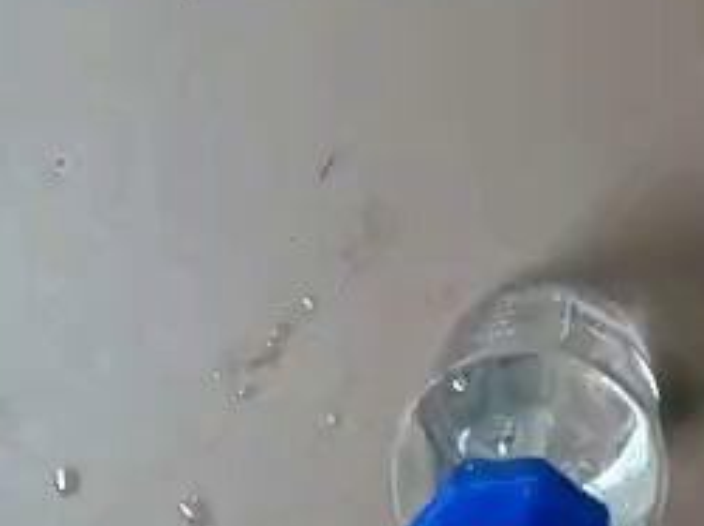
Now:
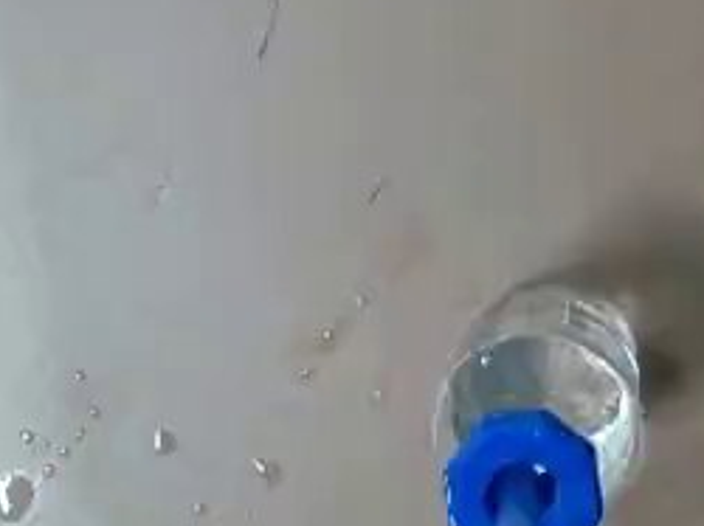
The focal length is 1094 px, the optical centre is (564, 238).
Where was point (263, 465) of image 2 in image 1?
[190, 507]
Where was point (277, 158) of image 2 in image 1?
[206, 128]
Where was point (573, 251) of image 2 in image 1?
[575, 245]
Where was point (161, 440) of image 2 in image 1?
[65, 478]
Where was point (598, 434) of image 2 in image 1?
[603, 477]
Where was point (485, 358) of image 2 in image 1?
[461, 382]
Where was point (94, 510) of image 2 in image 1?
out of view
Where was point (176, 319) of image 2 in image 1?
[81, 328]
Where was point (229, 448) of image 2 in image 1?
[147, 488]
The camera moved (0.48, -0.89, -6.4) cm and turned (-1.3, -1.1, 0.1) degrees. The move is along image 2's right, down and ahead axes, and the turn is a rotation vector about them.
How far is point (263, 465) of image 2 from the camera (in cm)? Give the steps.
In image 1: (190, 507)
Lens distortion: small
With the camera's turn undone = (190, 507) rotated by (1.3, 1.1, -0.1) degrees = (216, 480)
Disparity in x = 216 − 263 = -47 px
Pixels from centre = 216 − 564 = -348 px
Depth = (focal length × move right − pixels from centre × move ahead) ÷ disparity = (1094 × 0.48 − (-348) × (-6.4)) ÷ (-47) = (525.12 − 2227.2) ÷ (-47) = -1702.08 ÷ (-47) = 36.2 cm
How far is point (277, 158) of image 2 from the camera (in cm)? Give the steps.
In image 1: (206, 128)
Lens distortion: small
With the camera's turn undone = (206, 128) rotated by (1.3, 1.1, -0.1) degrees = (228, 104)
Disparity in y = 104 − 158 = -54 px
Pixels from centre = 104 − 238 = -134 px
Depth = (focal length × move down − pixels from centre × move ahead) ÷ disparity = (1094 × (-0.89) − (-134) × (-6.4)) ÷ (-54) = (-973.66 − 857.6) ÷ (-54) = -1831.26 ÷ (-54) = 33.9 cm
